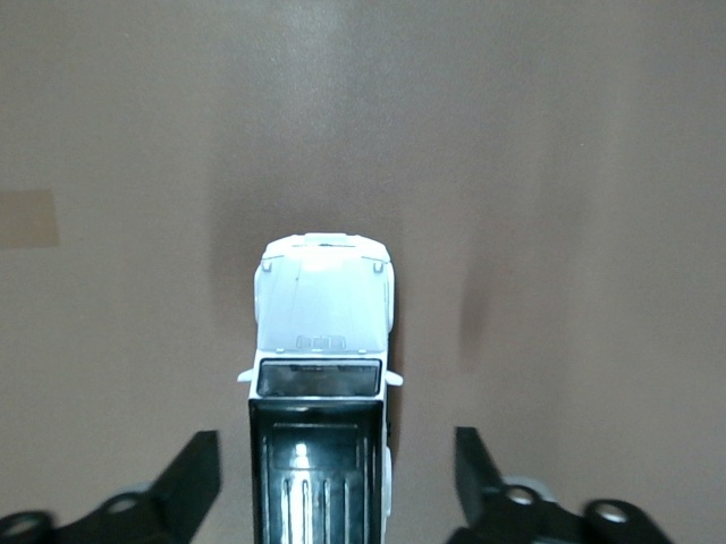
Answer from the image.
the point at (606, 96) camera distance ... 170 millimetres
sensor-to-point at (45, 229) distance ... 179 millimetres
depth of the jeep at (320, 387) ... 141 millimetres
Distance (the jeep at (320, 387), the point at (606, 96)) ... 154 millimetres
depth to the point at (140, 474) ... 194 millimetres
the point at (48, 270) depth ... 182 millimetres
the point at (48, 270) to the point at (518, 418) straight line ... 209 millimetres
